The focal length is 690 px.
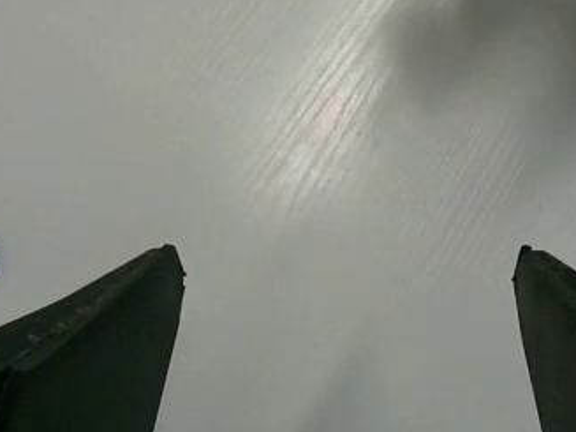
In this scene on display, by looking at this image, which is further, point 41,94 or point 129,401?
point 41,94

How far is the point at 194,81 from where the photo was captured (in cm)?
32.9

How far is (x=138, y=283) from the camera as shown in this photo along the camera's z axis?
13.0cm

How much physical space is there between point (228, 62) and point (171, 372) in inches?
5.70

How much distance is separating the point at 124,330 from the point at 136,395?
1.4 cm

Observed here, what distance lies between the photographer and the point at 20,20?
1.078 ft

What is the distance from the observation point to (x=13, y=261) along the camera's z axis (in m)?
0.322

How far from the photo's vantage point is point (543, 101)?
33.5cm

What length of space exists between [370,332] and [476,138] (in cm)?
10.7

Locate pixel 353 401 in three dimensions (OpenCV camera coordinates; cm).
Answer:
(3.1, 8.5, 32.2)

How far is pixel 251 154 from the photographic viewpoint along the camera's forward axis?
32.8cm

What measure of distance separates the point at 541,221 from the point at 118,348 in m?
0.260

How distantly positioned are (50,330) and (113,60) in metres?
0.246

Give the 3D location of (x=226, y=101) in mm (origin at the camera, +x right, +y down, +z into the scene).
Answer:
(-28, -54, 329)

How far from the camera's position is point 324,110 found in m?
0.330

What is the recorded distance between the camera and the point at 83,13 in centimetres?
33.0

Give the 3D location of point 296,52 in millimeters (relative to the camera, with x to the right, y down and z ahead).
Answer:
(5, -79, 332)

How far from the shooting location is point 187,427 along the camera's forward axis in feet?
1.048

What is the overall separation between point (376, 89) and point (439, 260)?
8.8 centimetres

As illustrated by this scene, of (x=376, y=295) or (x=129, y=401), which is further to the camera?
(x=376, y=295)

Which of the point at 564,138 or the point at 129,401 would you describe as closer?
the point at 129,401
